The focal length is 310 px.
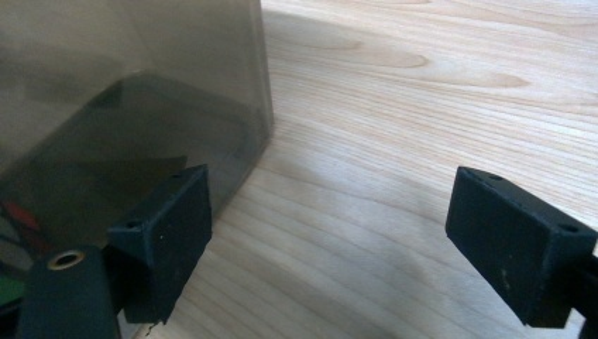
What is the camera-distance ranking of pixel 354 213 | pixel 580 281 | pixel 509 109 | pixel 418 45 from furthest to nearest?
pixel 418 45 → pixel 509 109 → pixel 354 213 → pixel 580 281

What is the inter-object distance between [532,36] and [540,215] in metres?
0.167

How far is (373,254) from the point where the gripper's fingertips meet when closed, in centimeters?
3.3

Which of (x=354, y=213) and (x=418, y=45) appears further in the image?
(x=418, y=45)

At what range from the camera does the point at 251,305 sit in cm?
11.4

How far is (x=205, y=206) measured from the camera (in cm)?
9.1

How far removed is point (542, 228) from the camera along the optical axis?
0.203 ft

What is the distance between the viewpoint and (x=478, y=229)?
0.080m

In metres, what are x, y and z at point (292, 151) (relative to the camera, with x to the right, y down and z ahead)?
(-0.003, -0.009, 0.151)

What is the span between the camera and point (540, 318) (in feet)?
0.211

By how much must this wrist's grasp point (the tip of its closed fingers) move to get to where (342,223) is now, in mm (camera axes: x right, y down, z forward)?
(9, 14, 15)

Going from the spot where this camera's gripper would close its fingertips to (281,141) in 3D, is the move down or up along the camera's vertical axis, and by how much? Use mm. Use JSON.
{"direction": "up", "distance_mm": 23}

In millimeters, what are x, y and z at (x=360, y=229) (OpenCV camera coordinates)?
(26, 24, 125)

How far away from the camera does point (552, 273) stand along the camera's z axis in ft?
0.202

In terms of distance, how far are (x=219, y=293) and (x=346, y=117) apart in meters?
0.102

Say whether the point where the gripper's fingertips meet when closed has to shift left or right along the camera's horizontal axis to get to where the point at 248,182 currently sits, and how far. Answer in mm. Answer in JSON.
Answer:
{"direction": "left", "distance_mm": 32}

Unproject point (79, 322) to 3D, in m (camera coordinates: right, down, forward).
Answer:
(-0.033, 0.023, 0.046)

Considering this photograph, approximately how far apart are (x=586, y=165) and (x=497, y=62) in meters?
0.071

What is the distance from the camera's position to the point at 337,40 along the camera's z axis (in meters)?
0.197

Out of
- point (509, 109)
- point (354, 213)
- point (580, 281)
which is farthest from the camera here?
point (509, 109)

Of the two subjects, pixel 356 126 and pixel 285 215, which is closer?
pixel 285 215

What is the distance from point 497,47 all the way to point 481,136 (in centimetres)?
7.1

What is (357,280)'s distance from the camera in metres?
0.114

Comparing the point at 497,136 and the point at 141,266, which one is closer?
the point at 141,266

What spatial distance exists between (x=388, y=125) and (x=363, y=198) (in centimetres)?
4.4

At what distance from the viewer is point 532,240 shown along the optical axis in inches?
2.54

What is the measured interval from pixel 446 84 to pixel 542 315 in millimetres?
130
